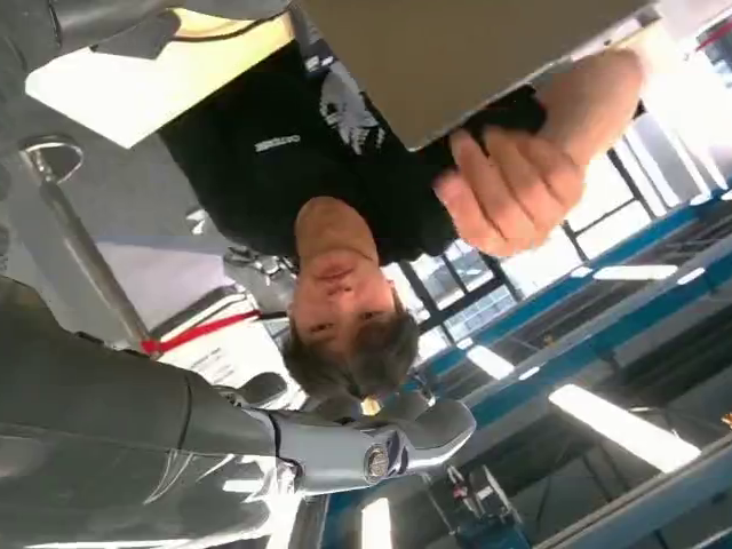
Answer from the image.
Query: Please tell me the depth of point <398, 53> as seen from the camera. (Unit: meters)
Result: roughly 0.412 meters
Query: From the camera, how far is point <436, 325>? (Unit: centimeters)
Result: roughly 536.3 centimeters
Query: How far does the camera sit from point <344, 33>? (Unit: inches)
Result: roughly 16.9 inches
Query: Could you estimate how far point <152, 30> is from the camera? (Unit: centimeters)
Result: roughly 43.7 centimeters
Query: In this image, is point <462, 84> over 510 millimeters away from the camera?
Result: no
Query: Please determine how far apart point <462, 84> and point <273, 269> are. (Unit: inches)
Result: roughly 63.0 inches
